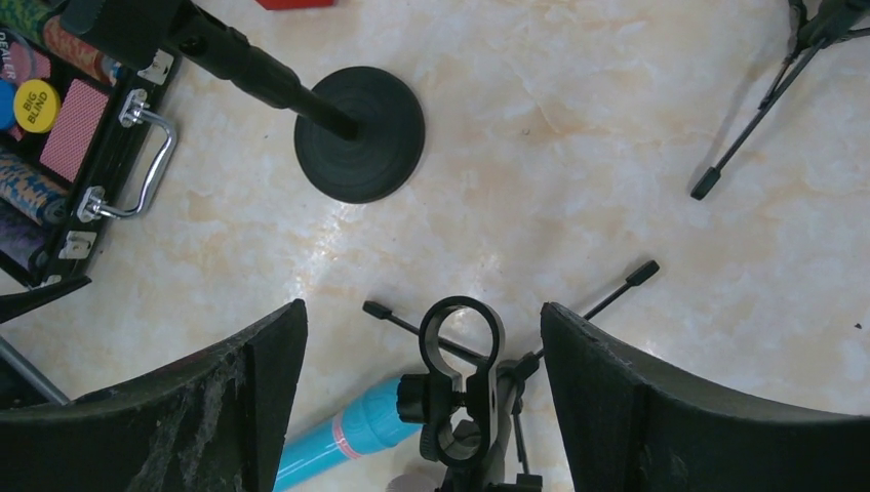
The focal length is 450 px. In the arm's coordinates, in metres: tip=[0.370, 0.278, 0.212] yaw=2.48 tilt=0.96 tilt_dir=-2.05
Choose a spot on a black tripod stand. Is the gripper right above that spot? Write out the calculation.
Black tripod stand: at (469, 446)
Going straight down, the gripper lands at: (490, 294)
Error right in the image ≈ 0.013 m (measured parallel to the ground, though from here the point appears left of the landing spot)
Error up in the image ≈ -0.047 m
Image right, in the arm's axes = (cos(yaw), sin(yaw)) = (cos(2.48), sin(2.48)) = (-0.789, 0.614)
Image up, in the arm's axes = (-sin(yaw), cos(yaw)) = (-0.614, -0.789)
Move = error right × image right + error up × image up = 0.013 × (-0.789, 0.614) + (-0.047) × (-0.614, -0.789) = (0.019, 0.045) m
New position = tip + move = (0.370, 0.278) + (0.019, 0.045) = (0.389, 0.323) m
Distance to move = √(0.019² + 0.045²) = 0.049 m
Lined up (within 0.02 m)? 0.049 ≥ 0.02, so no
